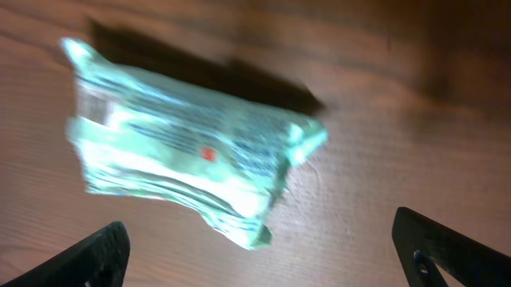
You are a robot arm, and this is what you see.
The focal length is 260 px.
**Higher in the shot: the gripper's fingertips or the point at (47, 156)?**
The point at (47, 156).

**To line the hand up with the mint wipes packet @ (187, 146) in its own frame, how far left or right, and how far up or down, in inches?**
Left 1.1 in; up 0.9 in.

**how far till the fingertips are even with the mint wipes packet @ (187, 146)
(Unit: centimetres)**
~2.8 cm.

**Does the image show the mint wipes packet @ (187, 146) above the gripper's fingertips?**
Yes.

